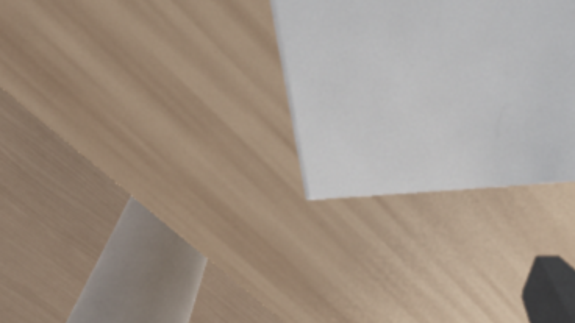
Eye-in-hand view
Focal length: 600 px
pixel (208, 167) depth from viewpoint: 198 mm
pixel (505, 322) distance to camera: 225 mm
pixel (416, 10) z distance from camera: 75 mm
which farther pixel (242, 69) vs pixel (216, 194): pixel (216, 194)
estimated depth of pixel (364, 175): 90 mm
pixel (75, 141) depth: 197 mm
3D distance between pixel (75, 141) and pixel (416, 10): 149 mm
